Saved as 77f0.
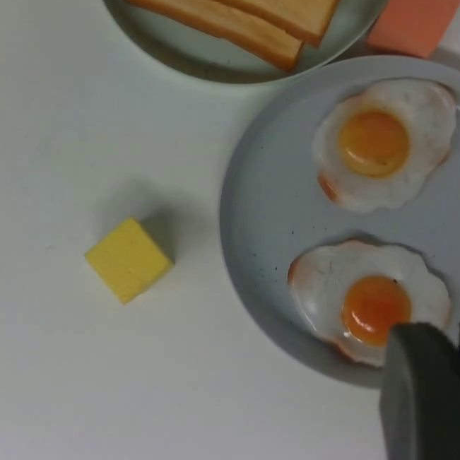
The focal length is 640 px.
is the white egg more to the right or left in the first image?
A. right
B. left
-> A.
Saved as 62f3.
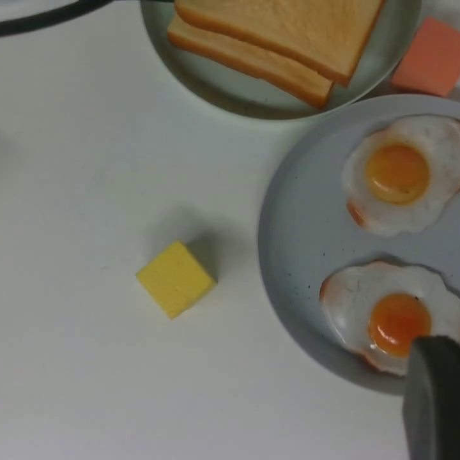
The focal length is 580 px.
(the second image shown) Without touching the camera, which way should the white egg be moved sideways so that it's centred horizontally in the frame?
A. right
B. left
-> B.
